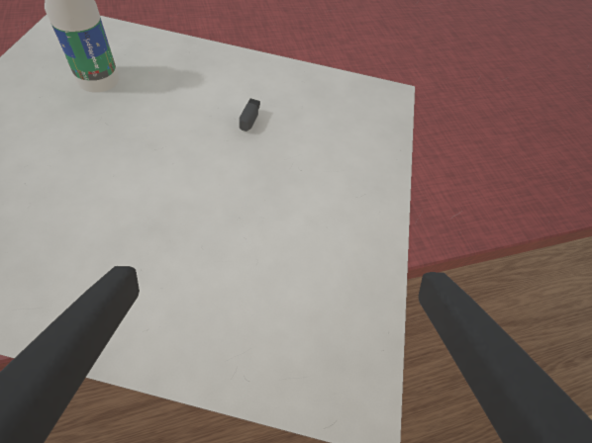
[request] In the gripper's frame, what is the left/right and up/down move toward the bottle?
[reply] The offset is 19.7 cm left and 8.3 cm up.
[request] In the gripper's frame, what is the left/right and up/down move toward the plug?
[reply] The offset is 3.5 cm left and 1.5 cm up.
[request] In the gripper's frame, what is the left/right and up/down move toward pixel (155, 90)?
[reply] The offset is 14.6 cm left and 3.7 cm up.
[request] What forward distance along the gripper's pointing direction separates the fingertips from the bottle?
[reply] It's 31.1 cm.
